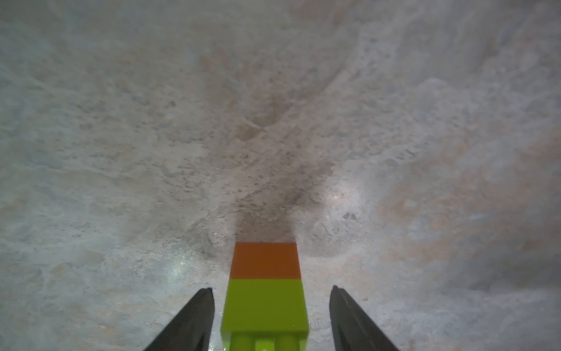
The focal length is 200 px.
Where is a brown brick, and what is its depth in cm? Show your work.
Position in the image: (266, 261)
Edge pixels: (232, 260), (298, 260)
Span in pixels = 298 - 232 = 66 px
Real span ≈ 3.0 cm
Depth = focal length · real span / span in pixels = 200 · 3.0 / 66 = 9.1 cm
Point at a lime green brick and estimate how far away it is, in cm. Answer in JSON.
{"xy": [264, 304], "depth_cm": 7.6}
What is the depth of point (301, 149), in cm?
7.2
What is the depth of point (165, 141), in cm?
7.0
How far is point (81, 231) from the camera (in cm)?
9.1
